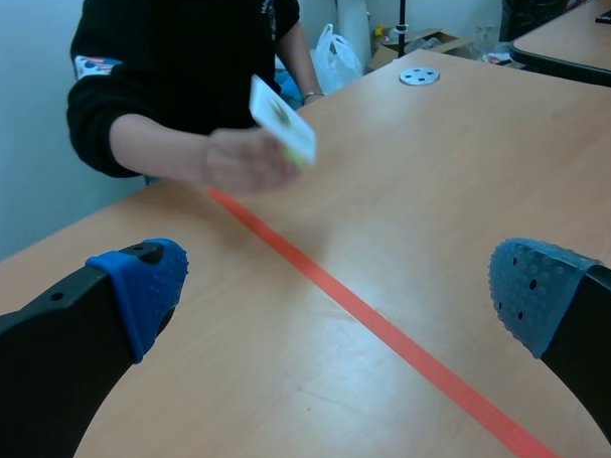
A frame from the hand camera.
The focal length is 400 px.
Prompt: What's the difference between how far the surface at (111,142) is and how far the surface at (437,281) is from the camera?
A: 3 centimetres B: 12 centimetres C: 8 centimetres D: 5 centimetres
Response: B: 12 centimetres

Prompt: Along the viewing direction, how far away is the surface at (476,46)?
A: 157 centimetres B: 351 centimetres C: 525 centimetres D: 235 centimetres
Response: D: 235 centimetres

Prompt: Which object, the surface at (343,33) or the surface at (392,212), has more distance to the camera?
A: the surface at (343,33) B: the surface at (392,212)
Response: A: the surface at (343,33)

